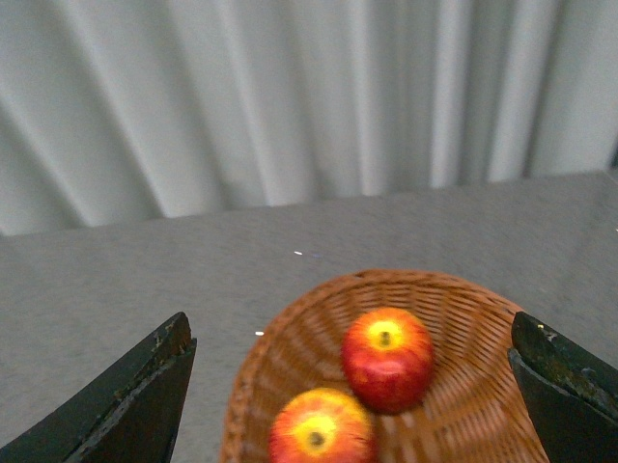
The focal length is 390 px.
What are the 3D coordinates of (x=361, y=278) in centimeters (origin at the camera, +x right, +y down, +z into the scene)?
(4.6, 3.6, 33.9)

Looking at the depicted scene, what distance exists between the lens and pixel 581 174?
1.722 ft

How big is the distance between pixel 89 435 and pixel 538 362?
0.089m

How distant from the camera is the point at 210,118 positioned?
55.0 centimetres

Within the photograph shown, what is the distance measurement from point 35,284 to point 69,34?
0.328 m

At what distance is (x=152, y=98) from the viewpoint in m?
0.481

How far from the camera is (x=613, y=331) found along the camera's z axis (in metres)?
0.338

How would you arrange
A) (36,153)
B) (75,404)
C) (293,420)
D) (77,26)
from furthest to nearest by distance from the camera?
(36,153) > (77,26) > (293,420) > (75,404)

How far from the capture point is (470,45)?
17.62 inches

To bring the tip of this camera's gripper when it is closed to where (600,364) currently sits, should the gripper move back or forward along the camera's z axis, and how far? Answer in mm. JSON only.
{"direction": "back", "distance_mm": 25}

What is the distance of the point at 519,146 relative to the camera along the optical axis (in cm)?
51.5

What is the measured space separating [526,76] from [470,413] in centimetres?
39.1

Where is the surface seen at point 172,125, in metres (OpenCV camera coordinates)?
(-0.181, -0.148, 0.511)

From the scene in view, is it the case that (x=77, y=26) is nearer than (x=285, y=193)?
Yes

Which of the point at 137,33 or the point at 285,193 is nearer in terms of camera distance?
the point at 137,33

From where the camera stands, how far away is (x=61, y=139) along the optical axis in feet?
1.710

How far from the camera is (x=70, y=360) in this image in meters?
0.405

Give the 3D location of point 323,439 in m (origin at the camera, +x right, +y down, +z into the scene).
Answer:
(0.009, 0.123, 0.233)

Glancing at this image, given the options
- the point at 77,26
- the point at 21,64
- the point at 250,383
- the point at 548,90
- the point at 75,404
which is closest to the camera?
the point at 75,404

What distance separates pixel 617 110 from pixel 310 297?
0.458 meters

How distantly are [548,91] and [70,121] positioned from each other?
644 millimetres

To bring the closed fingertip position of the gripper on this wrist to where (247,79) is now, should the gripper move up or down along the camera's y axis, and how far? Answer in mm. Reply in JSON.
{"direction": "up", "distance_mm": 207}

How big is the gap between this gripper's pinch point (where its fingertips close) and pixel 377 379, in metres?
0.180

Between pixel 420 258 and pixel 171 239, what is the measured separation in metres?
0.339

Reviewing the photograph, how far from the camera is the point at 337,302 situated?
1.108 feet

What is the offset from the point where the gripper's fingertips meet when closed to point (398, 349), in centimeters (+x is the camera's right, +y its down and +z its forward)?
(5.3, 5.6, 16.3)

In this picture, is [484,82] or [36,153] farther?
[36,153]
